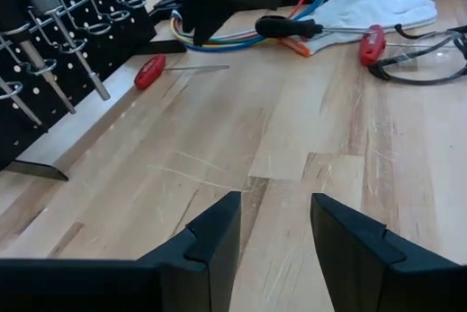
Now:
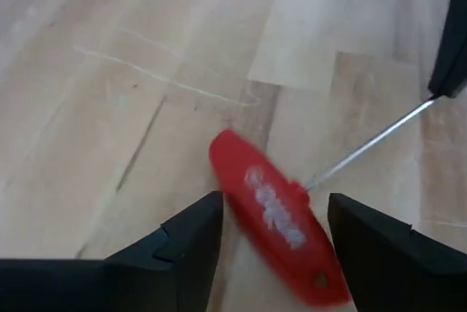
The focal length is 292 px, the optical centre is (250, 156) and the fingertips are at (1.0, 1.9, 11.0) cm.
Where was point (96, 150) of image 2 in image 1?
[154, 225]
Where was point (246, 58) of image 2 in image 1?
[247, 162]
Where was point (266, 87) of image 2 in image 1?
[259, 179]
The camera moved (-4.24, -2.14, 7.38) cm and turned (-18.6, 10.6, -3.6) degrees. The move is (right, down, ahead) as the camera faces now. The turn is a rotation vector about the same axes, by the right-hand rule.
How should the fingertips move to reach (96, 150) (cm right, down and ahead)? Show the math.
In image 1: (154, 225)
Lens distortion: small
Corrected for the turn = (154, 225) rotated by (18.6, -10.6, 3.6) degrees = (90, 122)
Parallax in y = 122 − 150 = -28 px
Pixels from centre = 122 − 156 = -34 px
Depth = (focal length × move down − pixels from centre × move ahead) ÷ parallax = (292 × (-2.14) − (-34) × 7.38) ÷ (-28) = (-624.88 − (-250.92)) ÷ (-28) = -373.96 ÷ (-28) = 13.4 cm
Right of the camera = (x − centre x) × depth ÷ focal length = (96 − 250) × 13.4 ÷ 292 = -7.1 cm
Down from the camera = (y − centre y) × depth ÷ focal length = (150 − 156) × 13.4 ÷ 292 = -0.3 cm
Offset = (right, down, depth) − fingertips = (-7.1, -0.3, 13.4) − (1.0, 1.9, 11.0) = (-8.1, -2.2, 2.4) cm
Between the fingers? no
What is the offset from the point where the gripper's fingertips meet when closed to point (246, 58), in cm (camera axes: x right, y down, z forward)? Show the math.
In image 1: (247, 162)
Lens distortion: small
Corrected for the turn = (247, 162) rotated by (18.6, -10.6, 3.6) degrees = (193, 61)
Parallax in x = 193 − 246 = -53 px
Pixels from centre = 193 − 250 = -57 px
Depth = (focal length × move right − pixels from centre × move ahead) ÷ parallax = (292 × (-4.24) − (-57) × 7.38) ÷ (-53) = (-1238.08 − (-420.66)) ÷ (-53) = -817.42 ÷ (-53) = 15.4 cm
Right of the camera = (x − centre x) × depth ÷ focal length = (246 − 250) × 15.4 ÷ 292 = -0.2 cm
Down from the camera = (y − centre y) × depth ÷ focal length = (58 − 156) × 15.4 ÷ 292 = -5.2 cm
Offset = (right, down, depth) − fingertips = (-0.2, -5.2, 15.4) − (1.0, 1.9, 11.0) = (-1.2, -7.1, 4.4) cm
Between the fingers? no
